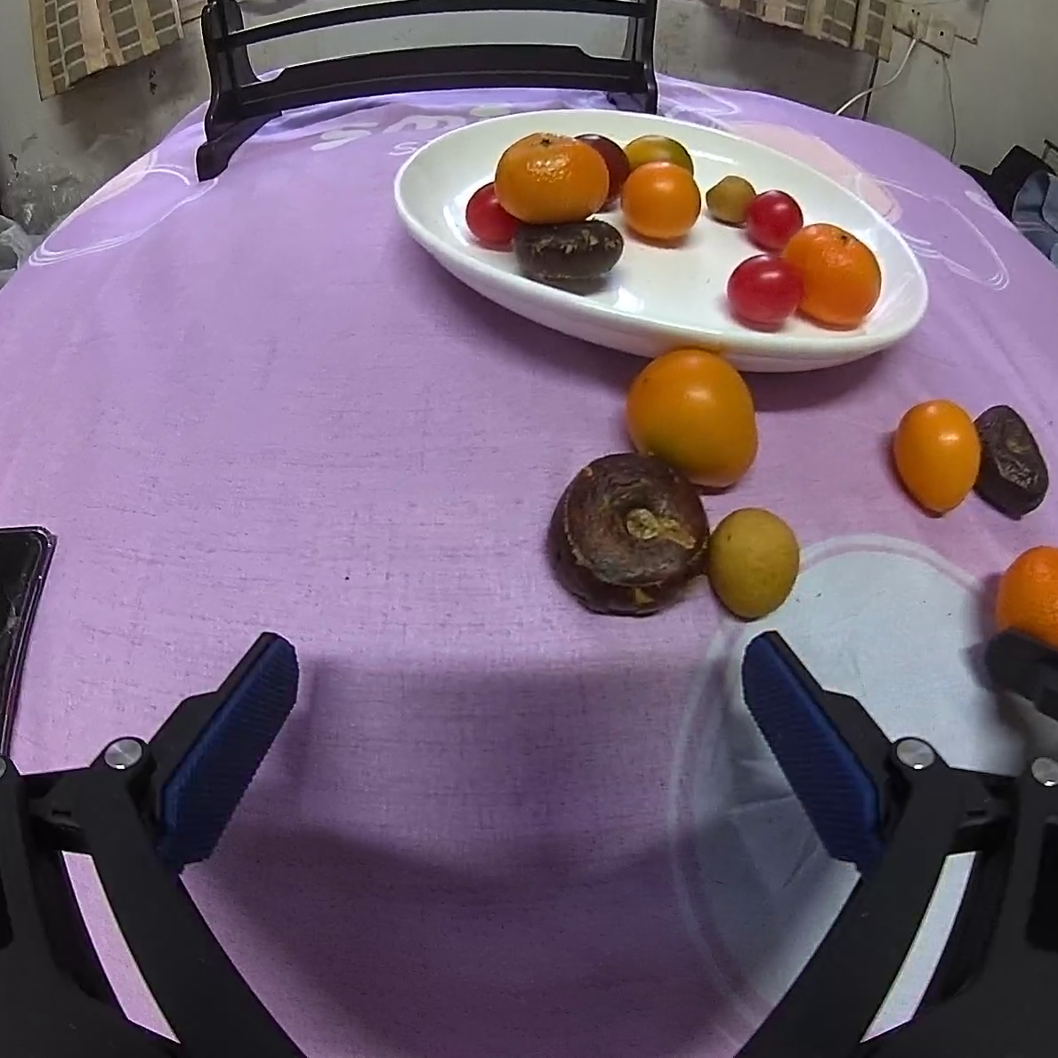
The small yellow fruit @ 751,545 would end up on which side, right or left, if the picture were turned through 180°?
left
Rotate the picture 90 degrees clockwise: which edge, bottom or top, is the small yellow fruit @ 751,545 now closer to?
bottom
